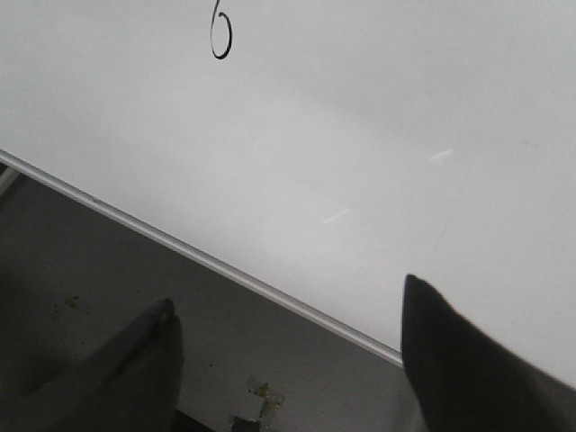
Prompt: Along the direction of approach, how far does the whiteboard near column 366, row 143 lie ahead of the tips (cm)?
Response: 25.6 centimetres

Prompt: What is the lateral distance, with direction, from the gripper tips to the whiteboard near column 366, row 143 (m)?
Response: 0.065 metres to the right

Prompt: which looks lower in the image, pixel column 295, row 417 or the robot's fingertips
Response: pixel column 295, row 417

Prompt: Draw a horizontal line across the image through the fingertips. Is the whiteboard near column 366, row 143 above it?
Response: yes

